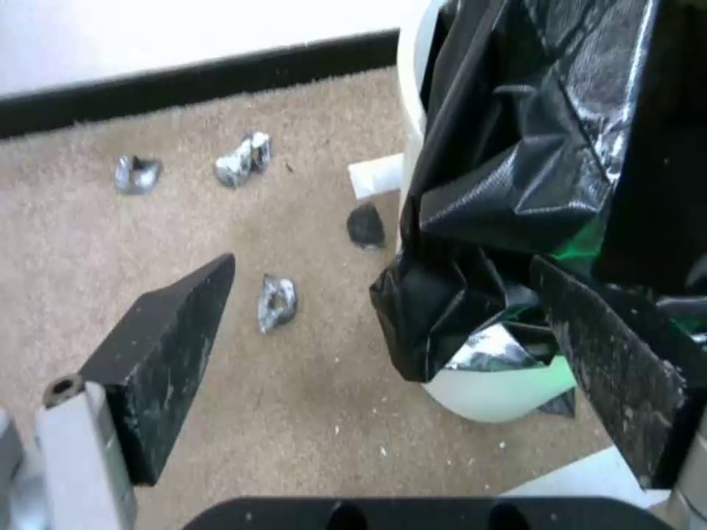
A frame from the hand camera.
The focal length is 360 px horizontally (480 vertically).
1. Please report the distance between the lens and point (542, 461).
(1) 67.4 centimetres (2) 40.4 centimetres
2
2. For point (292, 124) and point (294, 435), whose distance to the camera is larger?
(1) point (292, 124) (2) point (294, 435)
1
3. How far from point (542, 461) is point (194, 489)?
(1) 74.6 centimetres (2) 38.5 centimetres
2
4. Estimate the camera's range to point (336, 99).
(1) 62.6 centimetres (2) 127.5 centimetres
1
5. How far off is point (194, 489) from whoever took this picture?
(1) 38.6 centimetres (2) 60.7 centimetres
1
